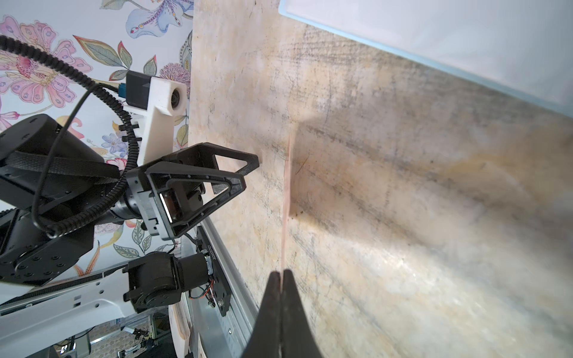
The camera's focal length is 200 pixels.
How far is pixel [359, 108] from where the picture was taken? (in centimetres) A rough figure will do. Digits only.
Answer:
15
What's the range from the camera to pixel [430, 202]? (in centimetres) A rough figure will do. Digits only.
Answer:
12
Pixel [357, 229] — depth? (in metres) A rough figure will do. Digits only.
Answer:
0.15
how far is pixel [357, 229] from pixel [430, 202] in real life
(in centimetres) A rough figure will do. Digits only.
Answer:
5
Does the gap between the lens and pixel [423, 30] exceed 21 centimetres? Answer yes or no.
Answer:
no
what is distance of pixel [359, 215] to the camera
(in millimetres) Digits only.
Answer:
153
